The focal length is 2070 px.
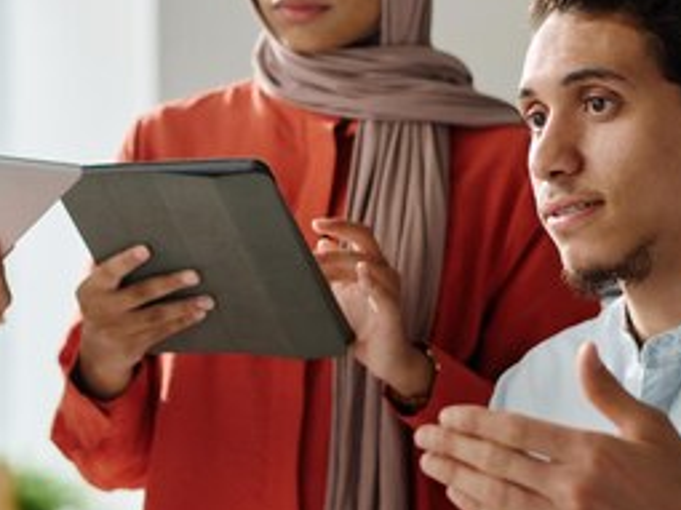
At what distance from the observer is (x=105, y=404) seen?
1972 millimetres

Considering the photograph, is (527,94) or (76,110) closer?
(527,94)

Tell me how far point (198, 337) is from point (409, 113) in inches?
12.8

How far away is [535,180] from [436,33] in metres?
1.88

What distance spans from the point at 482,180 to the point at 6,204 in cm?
65

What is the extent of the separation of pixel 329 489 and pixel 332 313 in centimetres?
25

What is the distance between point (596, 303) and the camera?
2.02m

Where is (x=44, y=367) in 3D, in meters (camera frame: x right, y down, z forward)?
(-0.70, 0.27, 4.87)

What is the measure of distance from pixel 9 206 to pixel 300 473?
550 mm

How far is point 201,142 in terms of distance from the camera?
208 cm

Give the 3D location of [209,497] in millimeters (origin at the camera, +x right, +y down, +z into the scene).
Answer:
(-124, 230, 1965)

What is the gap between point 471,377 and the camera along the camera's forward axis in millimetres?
1868

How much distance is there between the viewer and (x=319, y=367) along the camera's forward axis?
6.57 ft

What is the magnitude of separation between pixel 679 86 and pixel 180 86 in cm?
226

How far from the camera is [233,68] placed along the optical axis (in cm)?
378

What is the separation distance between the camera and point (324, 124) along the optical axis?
2052mm

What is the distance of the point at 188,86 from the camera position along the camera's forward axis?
3.84 m

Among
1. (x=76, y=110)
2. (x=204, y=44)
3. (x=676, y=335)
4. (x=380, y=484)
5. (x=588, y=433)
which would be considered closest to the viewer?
(x=588, y=433)

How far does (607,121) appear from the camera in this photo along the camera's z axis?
5.51ft

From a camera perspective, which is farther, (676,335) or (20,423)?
(20,423)

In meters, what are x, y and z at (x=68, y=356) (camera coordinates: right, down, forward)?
(-0.27, 0.10, 2.01)

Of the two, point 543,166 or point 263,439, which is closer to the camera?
point 543,166

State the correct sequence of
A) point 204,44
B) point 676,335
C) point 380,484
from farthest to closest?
point 204,44, point 380,484, point 676,335
